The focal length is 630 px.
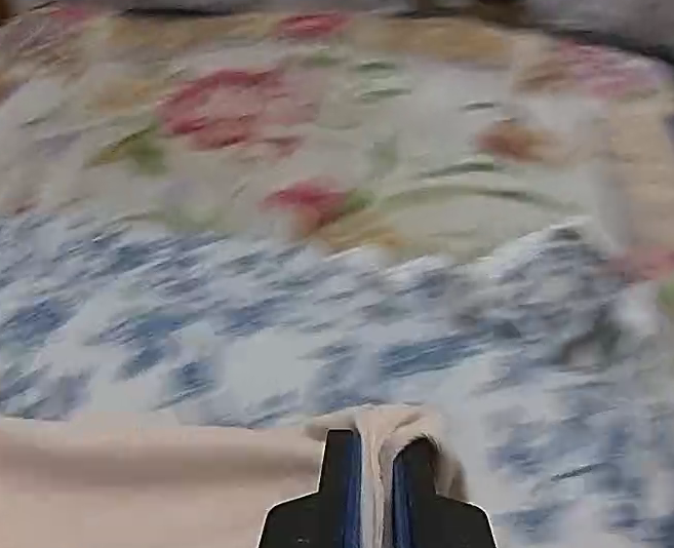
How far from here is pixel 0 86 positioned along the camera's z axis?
1165mm

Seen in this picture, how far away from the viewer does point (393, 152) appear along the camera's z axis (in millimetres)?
992

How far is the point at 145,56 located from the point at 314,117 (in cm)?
46.3

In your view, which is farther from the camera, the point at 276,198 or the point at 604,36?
the point at 604,36

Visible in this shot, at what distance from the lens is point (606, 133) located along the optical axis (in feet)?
3.39

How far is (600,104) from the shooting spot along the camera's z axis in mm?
1113

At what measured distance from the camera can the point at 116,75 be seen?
4.129 ft

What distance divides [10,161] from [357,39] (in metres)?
0.74

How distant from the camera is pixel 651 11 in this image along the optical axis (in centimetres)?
160.2

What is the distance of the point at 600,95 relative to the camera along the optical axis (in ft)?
3.72

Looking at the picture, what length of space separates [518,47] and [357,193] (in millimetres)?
636

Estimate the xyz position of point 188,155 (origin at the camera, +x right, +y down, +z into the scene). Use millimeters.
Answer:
(-244, -193, 1017)

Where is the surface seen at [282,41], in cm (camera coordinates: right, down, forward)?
(-12.0, -49.3, 129.8)

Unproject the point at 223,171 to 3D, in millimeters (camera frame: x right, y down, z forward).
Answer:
(-176, -157, 973)

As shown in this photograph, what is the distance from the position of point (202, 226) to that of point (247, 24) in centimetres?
68.6

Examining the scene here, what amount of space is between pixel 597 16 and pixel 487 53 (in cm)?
66.6

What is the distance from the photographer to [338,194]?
90.9 cm

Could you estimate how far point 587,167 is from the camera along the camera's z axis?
0.95 m

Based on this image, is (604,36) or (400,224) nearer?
(400,224)

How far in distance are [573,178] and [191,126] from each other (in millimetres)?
651
